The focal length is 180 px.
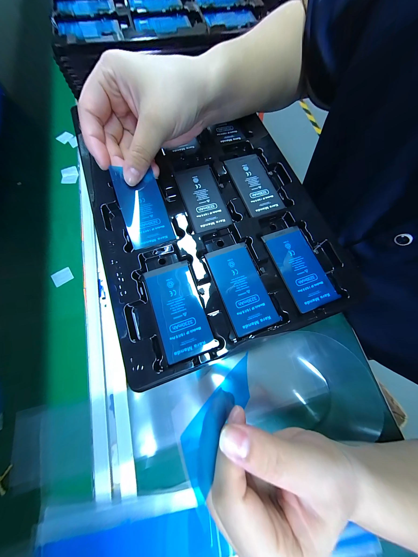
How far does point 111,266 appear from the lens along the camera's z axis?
0.535ft

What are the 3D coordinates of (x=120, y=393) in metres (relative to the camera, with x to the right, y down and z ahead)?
(-0.103, 0.133, 0.204)

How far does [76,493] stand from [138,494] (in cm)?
6.2

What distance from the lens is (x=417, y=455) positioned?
0.169 metres

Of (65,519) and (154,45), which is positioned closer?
(65,519)

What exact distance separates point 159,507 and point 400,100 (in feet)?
1.379

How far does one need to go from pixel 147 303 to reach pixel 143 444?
15.8 cm

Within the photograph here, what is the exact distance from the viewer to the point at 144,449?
188mm

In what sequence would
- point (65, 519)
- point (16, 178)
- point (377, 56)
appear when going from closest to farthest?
1. point (377, 56)
2. point (65, 519)
3. point (16, 178)

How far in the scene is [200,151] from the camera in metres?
0.215

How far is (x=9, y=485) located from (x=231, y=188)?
389 mm

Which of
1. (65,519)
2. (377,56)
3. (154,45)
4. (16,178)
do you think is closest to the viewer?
(377,56)

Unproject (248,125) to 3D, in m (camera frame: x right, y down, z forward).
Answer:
(0.051, -0.198, 0.229)

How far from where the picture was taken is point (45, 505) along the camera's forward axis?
17.1cm

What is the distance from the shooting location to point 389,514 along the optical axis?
0.120 meters

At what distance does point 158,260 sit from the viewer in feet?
0.581

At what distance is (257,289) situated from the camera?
0.553 feet

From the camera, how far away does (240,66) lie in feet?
0.601

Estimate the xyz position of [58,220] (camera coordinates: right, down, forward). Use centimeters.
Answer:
(-24.4, -9.5, 28.7)

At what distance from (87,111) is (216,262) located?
0.537 feet

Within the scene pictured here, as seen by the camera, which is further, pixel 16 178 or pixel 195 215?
pixel 16 178

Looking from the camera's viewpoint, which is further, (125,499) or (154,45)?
(154,45)

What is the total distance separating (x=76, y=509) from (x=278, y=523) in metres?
0.208
